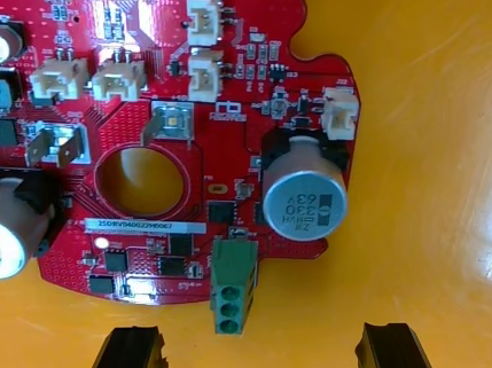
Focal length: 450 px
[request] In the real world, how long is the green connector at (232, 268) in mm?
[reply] 20mm or so.
